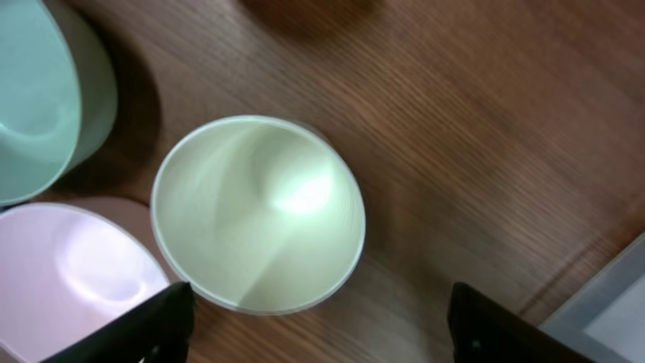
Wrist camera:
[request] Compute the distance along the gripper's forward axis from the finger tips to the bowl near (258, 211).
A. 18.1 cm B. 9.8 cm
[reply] B.
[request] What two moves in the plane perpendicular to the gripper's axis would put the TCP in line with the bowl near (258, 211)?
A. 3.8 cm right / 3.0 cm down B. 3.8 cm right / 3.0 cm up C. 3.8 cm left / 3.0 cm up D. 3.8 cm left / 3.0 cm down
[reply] D.
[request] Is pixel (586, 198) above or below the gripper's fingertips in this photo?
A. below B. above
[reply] B.
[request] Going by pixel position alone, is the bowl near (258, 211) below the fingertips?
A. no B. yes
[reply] A.
